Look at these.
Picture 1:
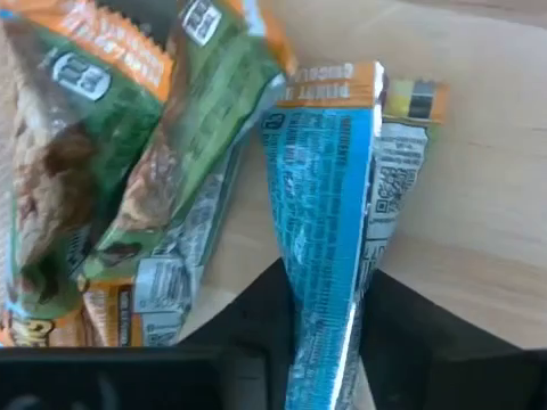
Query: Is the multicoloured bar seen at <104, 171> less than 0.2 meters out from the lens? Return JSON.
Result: {"value": true}
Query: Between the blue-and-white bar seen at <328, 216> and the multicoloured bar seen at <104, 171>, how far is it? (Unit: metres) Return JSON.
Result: {"value_m": 0.055}
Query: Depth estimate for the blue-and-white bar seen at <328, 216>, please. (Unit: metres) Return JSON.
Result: {"value_m": 0.082}
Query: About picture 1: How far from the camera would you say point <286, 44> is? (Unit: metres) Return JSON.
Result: {"value_m": 0.082}
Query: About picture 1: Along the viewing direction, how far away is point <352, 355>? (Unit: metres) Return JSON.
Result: {"value_m": 0.090}
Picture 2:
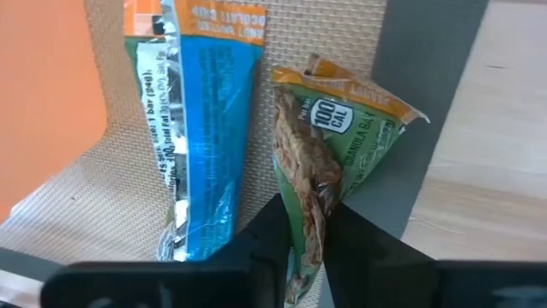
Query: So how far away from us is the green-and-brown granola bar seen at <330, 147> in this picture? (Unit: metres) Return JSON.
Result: {"value_m": 0.078}
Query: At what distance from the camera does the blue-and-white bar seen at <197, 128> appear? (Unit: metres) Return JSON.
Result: {"value_m": 0.089}
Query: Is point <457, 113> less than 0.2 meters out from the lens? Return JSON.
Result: {"value": true}
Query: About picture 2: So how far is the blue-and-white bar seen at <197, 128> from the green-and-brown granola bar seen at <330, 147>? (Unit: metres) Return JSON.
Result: {"value_m": 0.042}
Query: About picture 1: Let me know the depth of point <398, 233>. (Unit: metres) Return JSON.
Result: {"value_m": 0.101}
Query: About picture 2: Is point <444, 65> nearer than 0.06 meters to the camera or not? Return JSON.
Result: {"value": false}
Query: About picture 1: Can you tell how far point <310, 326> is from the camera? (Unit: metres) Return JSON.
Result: {"value_m": 0.088}
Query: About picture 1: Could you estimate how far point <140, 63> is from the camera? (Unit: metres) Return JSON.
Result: {"value_m": 0.083}
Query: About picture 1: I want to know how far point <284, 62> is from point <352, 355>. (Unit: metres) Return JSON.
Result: {"value_m": 0.070}
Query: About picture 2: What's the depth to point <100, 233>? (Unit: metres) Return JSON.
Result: {"value_m": 0.155}
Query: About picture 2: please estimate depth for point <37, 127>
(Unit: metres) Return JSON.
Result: {"value_m": 0.130}
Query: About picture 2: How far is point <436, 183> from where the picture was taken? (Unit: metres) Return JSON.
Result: {"value_m": 0.097}
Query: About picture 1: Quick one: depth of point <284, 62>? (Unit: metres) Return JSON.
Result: {"value_m": 0.079}
